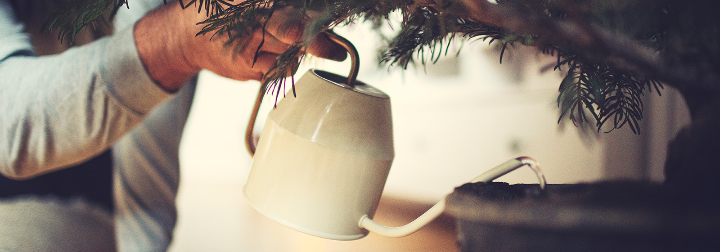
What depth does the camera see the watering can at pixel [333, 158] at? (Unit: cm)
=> 37 centimeters
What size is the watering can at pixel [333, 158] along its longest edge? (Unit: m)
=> 0.26 meters
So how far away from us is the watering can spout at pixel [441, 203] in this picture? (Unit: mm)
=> 333 millimeters
